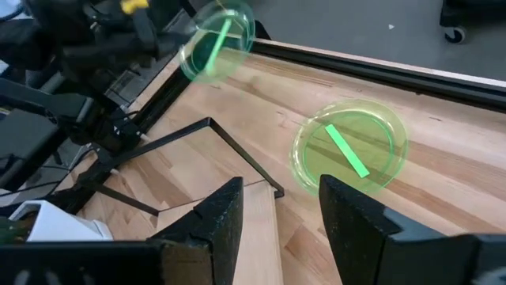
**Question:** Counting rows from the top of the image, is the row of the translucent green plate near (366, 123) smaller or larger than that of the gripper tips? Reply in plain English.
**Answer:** The row number is smaller for the translucent green plate near (366, 123).

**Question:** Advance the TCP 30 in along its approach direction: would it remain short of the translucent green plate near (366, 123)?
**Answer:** No

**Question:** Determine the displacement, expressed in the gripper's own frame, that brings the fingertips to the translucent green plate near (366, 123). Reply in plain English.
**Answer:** It's 5.6 in right, 1.8 in down and 10.1 in forward in the gripper's frame.

